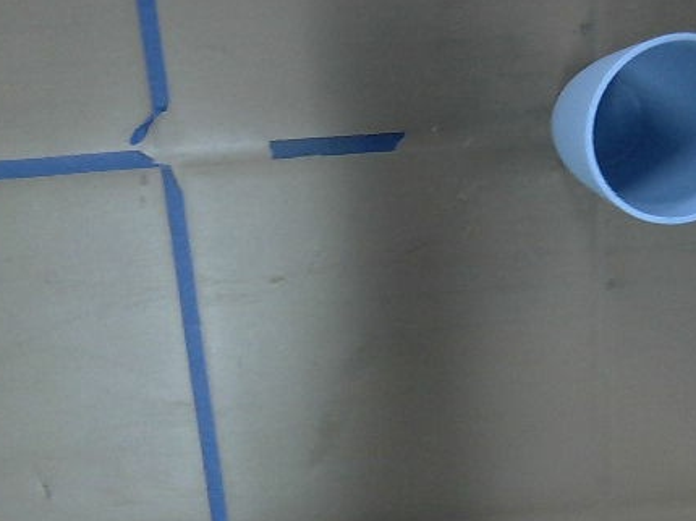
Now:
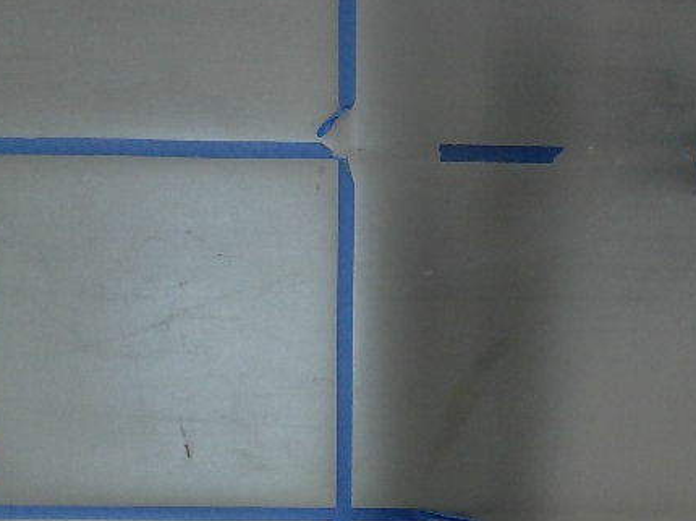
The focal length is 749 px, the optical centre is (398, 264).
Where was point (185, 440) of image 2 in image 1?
[41, 480]
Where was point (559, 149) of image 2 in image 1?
[400, 135]
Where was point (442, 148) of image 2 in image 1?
[273, 144]
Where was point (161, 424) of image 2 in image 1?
[12, 466]
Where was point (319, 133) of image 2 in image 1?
[134, 140]
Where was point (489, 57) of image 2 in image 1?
[311, 40]
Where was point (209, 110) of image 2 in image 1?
[12, 127]
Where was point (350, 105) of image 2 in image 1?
[164, 108]
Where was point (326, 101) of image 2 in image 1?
[137, 105]
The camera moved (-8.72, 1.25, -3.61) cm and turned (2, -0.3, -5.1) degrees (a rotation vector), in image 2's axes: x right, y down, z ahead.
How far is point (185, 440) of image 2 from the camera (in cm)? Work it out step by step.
Match in image 1: (41, 480)
Lens distortion: small
Corrected for the turn = (41, 480) rotated by (-2, 0.3, 5.1) degrees = (23, 475)
Shift in x = 23 - 185 = -162 px
Pixels from centre = 23 - 398 = -375 px
Depth = (focal length * move right - pixels from centre * move ahead) / shift = (749 * (-8.72) - (-375) * (-3.61)) / (-162) = (-6531.28 - 1353.75) / (-162) = -7885.03 / (-162) = 48.7 cm
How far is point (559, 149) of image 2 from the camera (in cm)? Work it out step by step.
Match in image 1: (400, 135)
Lens distortion: small
Corrected for the turn = (400, 135) rotated by (-2, 0.3, 5.1) degrees = (414, 163)
Shift in x = 414 - 559 = -145 px
Pixels from centre = 414 - 398 = 16 px
Depth = (focal length * move right - pixels from centre * move ahead) / shift = (749 * (-8.72) - 16 * (-3.61)) / (-145) = (-6531.28 - (-57.76)) / (-145) = -6473.52 / (-145) = 44.6 cm
